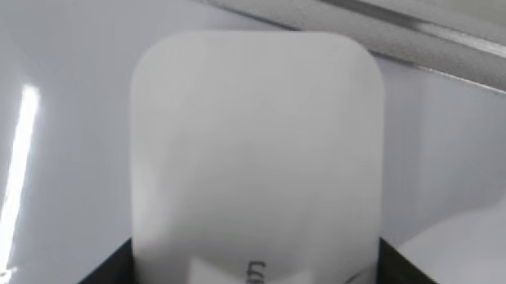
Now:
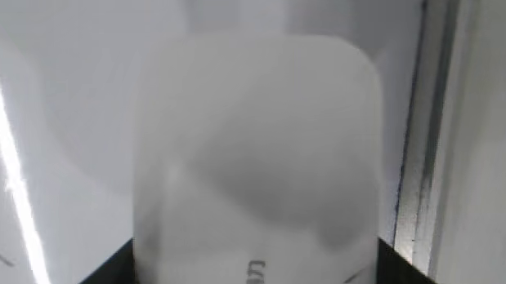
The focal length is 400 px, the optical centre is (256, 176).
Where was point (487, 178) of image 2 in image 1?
out of view
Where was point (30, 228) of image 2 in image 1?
out of view
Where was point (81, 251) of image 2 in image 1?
out of view
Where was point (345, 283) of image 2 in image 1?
moved
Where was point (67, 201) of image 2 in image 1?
out of view
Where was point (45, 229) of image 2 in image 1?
out of view
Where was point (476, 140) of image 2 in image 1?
out of view
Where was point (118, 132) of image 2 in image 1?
out of view
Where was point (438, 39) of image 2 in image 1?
out of view
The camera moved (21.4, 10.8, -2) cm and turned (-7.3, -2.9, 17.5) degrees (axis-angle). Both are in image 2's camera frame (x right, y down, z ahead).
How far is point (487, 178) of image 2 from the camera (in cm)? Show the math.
Same point in image 1: out of view, so can't triangulate
Estimated depth ~ 19.6 cm
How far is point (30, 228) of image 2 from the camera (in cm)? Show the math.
Same point in image 1: out of view, so can't triangulate
Estimated depth ~ 20.3 cm
